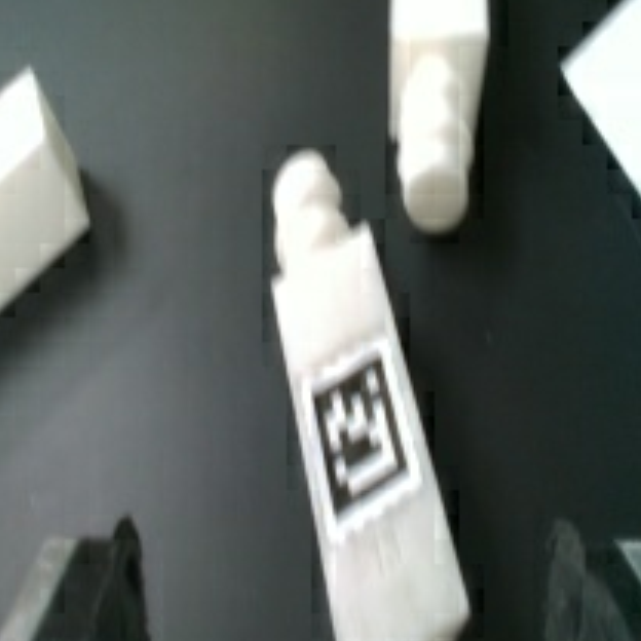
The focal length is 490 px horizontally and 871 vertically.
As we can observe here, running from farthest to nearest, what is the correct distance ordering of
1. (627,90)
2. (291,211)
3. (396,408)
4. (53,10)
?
1. (53,10)
2. (627,90)
3. (291,211)
4. (396,408)

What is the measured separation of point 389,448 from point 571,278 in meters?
0.081

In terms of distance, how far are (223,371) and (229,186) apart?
4.4cm

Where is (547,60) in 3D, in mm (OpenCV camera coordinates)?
(87, -56, 188)

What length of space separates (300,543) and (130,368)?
7.1 cm

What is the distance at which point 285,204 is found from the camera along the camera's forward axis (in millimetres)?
155

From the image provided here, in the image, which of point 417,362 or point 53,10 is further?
point 53,10

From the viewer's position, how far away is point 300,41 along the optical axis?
20.3 cm

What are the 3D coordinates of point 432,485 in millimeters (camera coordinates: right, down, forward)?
(28, 23, 120)

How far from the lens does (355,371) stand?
130 millimetres

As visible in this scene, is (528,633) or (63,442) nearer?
(528,633)

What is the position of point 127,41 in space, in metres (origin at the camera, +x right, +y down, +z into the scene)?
(-0.085, -0.069, 0.213)

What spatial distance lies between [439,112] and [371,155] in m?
0.035

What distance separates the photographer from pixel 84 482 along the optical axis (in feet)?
0.532

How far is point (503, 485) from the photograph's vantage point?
14.8cm

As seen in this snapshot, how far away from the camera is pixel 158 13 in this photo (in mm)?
216

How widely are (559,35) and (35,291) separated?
209 millimetres

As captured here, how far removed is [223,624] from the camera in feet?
0.479

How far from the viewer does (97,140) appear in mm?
201

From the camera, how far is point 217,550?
15.2 cm

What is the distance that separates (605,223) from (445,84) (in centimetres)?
6.3

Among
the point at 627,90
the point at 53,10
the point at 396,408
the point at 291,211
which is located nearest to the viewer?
the point at 396,408
